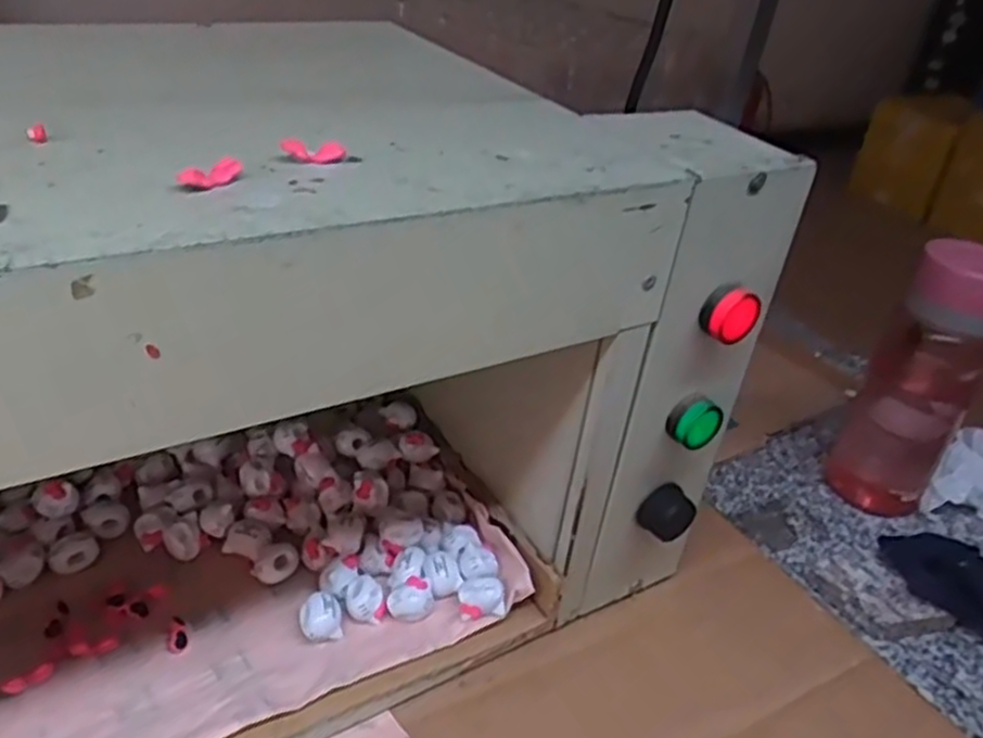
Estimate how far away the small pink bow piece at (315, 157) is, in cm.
30.6
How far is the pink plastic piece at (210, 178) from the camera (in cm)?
27.5
